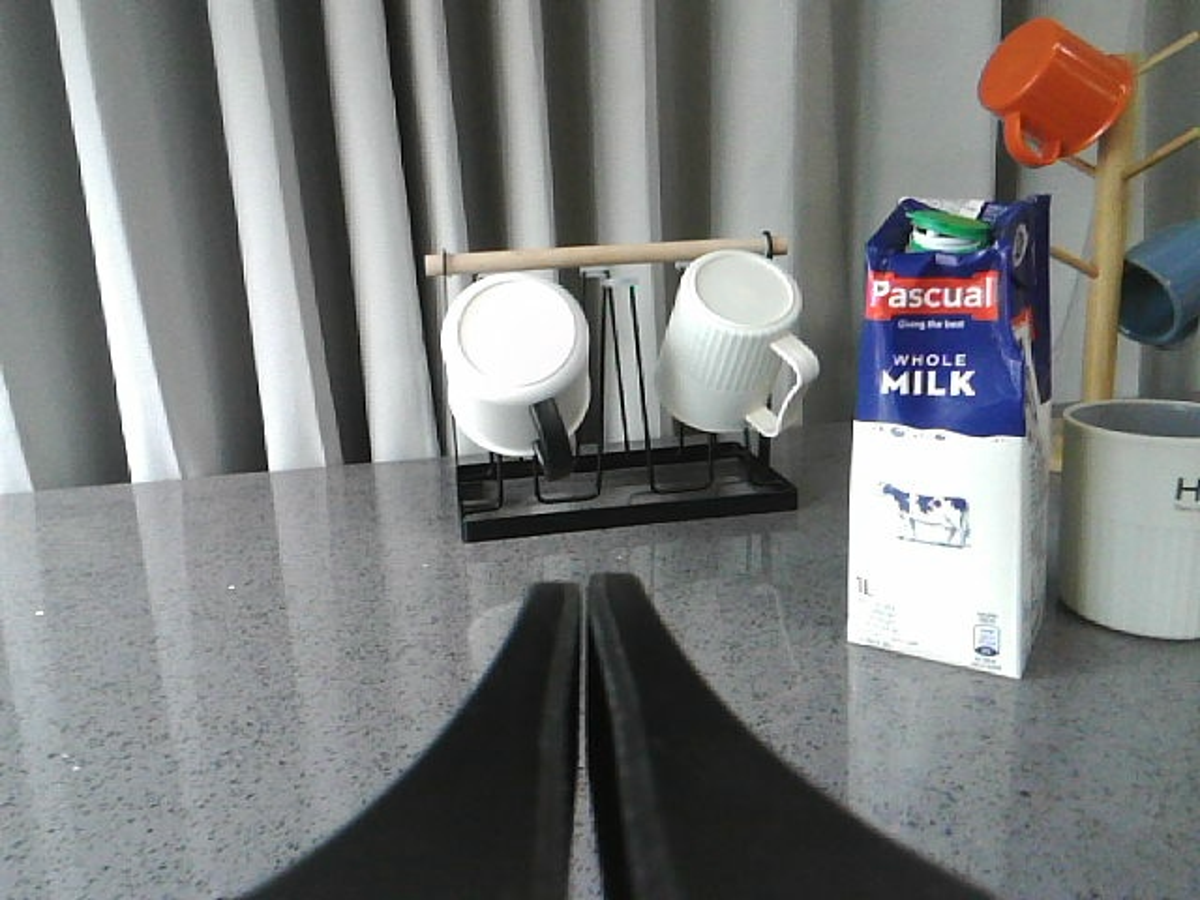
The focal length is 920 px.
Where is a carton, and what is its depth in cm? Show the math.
Position in the image: (947, 441)
Edge pixels: (946, 664), (951, 204)
Size in the image = √((951 − 946)² + (664 − 204)²) = 460 px
Physical size ≈ 20.6 cm
Distance = focal length × physical size ÷ size in the image = 920 × 20.6 ÷ 460 = 41.2 cm
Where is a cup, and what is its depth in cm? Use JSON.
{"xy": [1133, 516], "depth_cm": 41.9}
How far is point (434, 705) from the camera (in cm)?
40.0
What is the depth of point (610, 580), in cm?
11.0
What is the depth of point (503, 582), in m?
0.53
